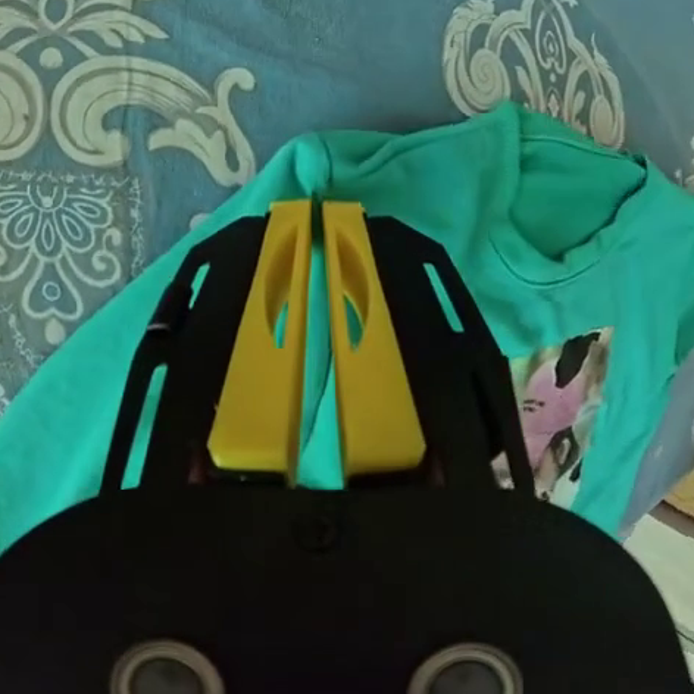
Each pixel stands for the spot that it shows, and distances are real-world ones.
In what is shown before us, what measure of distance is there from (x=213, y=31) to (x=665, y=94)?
60.0 centimetres

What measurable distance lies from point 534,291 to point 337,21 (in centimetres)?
29.9

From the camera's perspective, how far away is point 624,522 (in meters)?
0.650

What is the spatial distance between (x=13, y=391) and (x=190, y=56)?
0.876ft

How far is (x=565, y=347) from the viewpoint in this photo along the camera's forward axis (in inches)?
17.00

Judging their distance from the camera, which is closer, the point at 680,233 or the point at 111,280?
the point at 111,280

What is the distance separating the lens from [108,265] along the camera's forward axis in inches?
9.39

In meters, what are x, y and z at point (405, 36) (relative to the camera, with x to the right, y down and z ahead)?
(0.050, -0.234, 0.254)

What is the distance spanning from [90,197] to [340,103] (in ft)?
0.610

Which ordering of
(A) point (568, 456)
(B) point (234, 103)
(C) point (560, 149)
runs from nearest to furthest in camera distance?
(B) point (234, 103) < (C) point (560, 149) < (A) point (568, 456)

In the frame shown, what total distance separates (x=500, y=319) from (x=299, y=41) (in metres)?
0.290

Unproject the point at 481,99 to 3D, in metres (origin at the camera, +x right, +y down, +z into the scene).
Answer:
(0.121, -0.204, 0.298)

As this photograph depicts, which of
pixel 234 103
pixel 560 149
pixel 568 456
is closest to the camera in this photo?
pixel 234 103

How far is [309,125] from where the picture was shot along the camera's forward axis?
255mm

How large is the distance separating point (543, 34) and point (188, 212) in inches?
14.81

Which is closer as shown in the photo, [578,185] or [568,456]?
[578,185]

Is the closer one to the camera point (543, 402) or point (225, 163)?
point (225, 163)

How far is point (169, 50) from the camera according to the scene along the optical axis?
0.199m

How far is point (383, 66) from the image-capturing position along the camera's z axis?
0.257 meters

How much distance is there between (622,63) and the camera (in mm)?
355

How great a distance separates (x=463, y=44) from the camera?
27.4 cm

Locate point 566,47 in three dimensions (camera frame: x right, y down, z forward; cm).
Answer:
(24.2, -29.0, 31.6)

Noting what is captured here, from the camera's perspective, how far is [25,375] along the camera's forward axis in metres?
0.241
